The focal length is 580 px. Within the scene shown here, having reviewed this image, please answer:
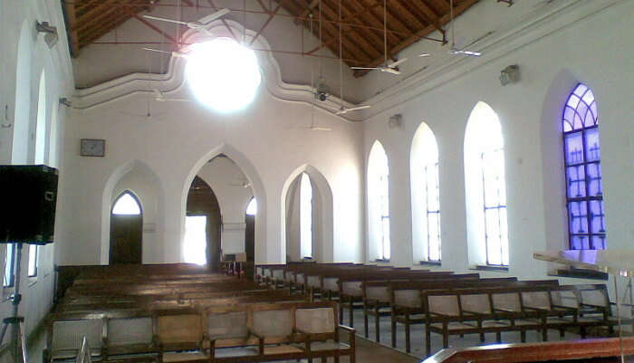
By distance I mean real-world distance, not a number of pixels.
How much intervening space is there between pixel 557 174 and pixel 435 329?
4.60m

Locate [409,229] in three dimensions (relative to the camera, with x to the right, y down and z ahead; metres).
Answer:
(2.13, 1.10, 13.28)

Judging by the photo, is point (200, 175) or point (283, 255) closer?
point (283, 255)

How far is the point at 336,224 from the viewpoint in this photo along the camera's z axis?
15.6 meters

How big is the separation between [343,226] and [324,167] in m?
1.67

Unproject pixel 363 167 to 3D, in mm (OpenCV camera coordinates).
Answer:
(1285, -399, 15961)

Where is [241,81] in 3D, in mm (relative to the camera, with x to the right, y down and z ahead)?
(-2019, -2684, 15469)

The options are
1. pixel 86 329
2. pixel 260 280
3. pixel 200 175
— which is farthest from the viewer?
pixel 200 175

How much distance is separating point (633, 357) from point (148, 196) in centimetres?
1843

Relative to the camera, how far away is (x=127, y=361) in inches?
184

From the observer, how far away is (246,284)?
7.69 metres

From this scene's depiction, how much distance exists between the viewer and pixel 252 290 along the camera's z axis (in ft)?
22.7

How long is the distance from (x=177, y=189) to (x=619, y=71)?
10.0 m

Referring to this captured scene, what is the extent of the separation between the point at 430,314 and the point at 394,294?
2.46ft

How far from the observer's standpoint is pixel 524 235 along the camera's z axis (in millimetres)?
9844

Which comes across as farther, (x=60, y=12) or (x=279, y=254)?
(x=279, y=254)

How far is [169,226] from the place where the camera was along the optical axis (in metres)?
14.1

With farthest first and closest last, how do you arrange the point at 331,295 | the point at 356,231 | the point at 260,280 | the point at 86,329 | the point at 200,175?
the point at 200,175, the point at 356,231, the point at 260,280, the point at 331,295, the point at 86,329

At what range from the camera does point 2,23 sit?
554 centimetres

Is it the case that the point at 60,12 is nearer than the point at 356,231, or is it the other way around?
the point at 60,12

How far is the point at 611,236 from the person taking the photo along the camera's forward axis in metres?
8.10

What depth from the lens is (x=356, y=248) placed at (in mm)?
15797

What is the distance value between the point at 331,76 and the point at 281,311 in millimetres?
11593
